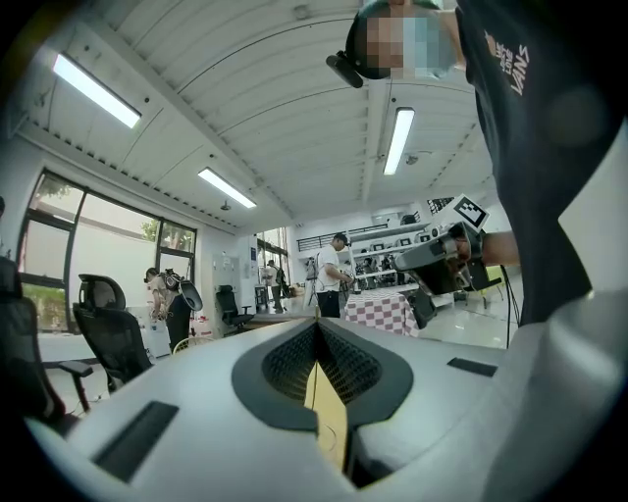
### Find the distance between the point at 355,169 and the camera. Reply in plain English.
About 272 centimetres.

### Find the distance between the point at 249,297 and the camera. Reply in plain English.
About 406 centimetres.

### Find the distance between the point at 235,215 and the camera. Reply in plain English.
About 385 centimetres.

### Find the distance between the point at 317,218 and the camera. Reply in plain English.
About 429 centimetres.

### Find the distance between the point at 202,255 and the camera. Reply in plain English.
About 328 centimetres.

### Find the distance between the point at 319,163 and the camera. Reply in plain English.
About 247 centimetres.

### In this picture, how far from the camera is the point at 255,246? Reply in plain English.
Around 540 centimetres.

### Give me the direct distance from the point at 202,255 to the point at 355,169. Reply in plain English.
I get 417 centimetres.

